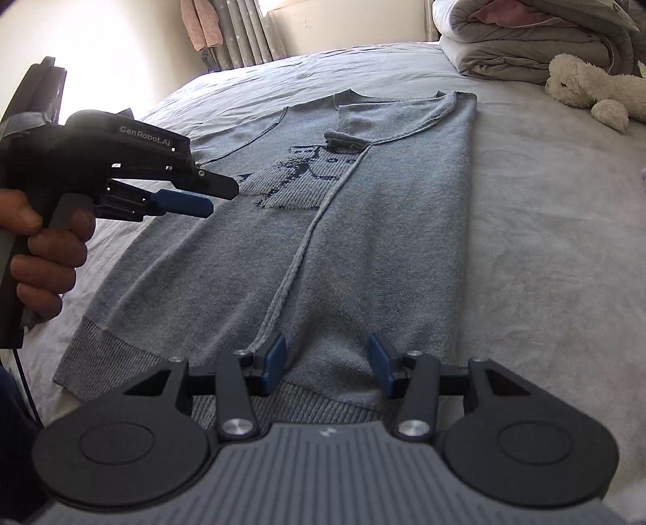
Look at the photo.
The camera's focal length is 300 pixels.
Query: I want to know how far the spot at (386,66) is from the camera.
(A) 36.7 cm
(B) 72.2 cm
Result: B
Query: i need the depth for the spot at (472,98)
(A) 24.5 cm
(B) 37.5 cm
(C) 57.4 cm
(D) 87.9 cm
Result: B
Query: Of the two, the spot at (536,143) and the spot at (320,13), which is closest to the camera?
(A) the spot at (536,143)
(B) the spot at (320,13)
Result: A
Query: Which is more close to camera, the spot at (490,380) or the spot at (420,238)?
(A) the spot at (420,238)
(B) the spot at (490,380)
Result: B
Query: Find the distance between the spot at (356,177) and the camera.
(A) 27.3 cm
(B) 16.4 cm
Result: A
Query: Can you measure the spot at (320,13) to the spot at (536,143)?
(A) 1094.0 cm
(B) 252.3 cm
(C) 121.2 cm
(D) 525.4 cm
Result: B
